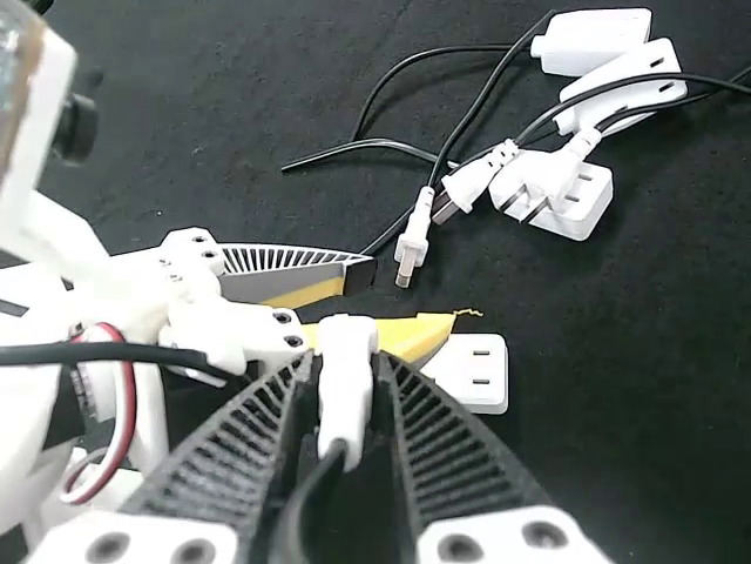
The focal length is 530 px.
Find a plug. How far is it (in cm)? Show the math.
Position in the image: (349, 389)
Endpoints: (318, 393), (372, 393)
Span in pixels = 372 - 318 = 54 px
Real span ≈ 1.2 cm
Depth = focal length * real span / span in pixels = 530 * 1.2 / 54 = 11.8 cm
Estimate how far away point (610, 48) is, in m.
0.255
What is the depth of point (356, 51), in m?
0.339
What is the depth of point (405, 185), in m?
0.292
